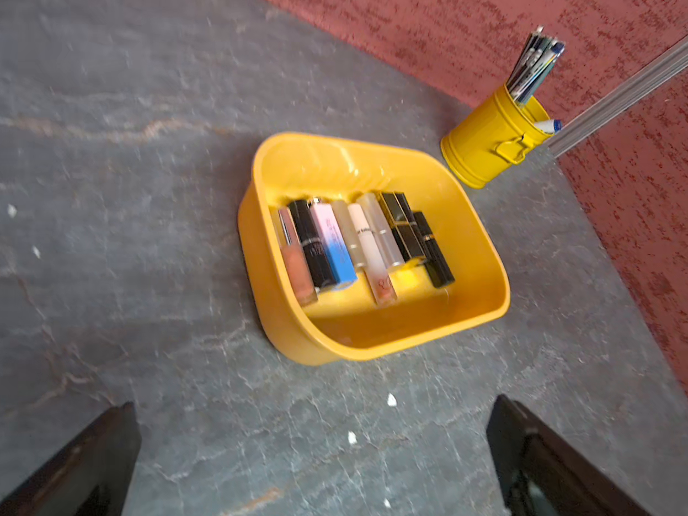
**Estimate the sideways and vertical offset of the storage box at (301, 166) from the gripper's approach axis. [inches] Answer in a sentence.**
The alignment correction needed for the storage box at (301, 166) in the gripper frame is 0.4 inches left and 0.9 inches down.

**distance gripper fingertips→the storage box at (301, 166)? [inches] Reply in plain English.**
Straight-line range from the fingertips to the storage box: 9.4 inches.

